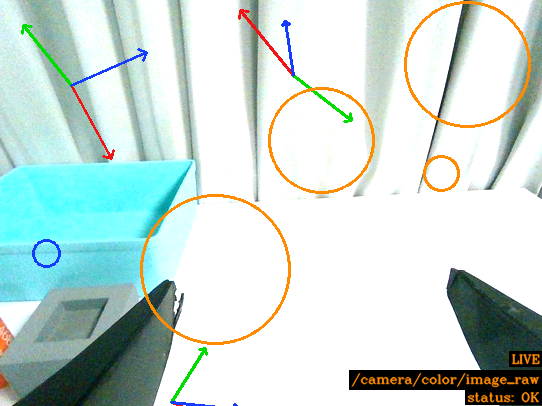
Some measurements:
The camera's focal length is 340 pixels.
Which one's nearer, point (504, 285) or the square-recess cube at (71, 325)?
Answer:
the square-recess cube at (71, 325)
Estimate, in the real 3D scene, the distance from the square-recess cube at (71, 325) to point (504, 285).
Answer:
21.3 in
